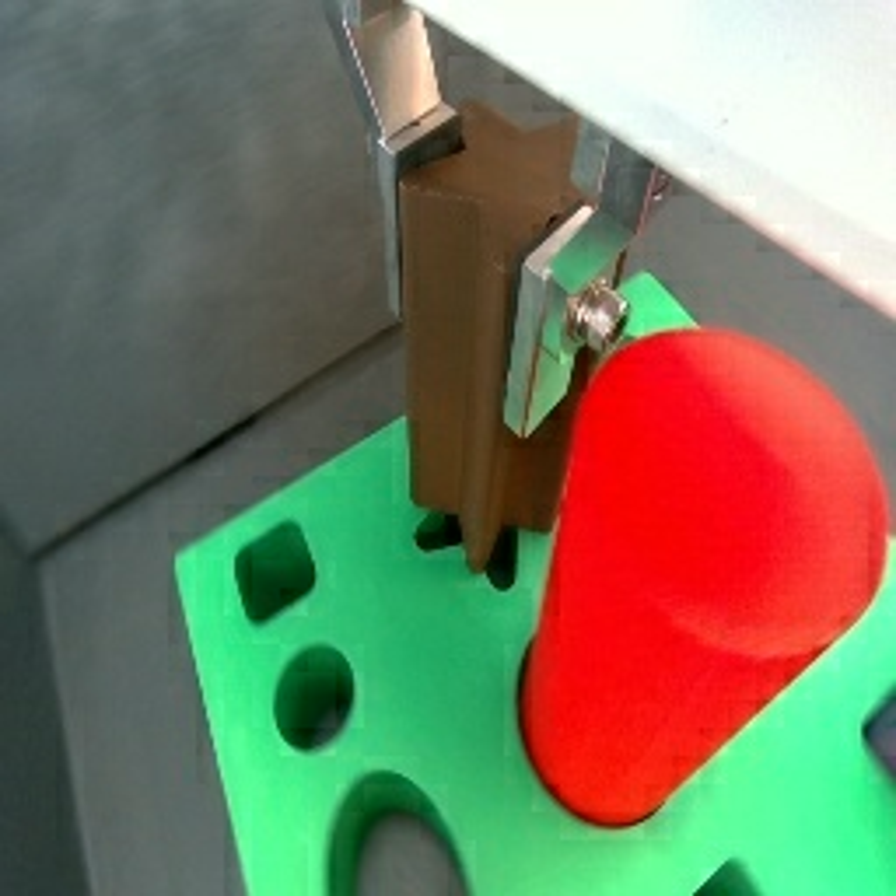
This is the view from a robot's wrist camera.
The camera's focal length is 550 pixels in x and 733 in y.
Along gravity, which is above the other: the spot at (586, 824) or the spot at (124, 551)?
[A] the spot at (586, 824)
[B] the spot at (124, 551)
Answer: A
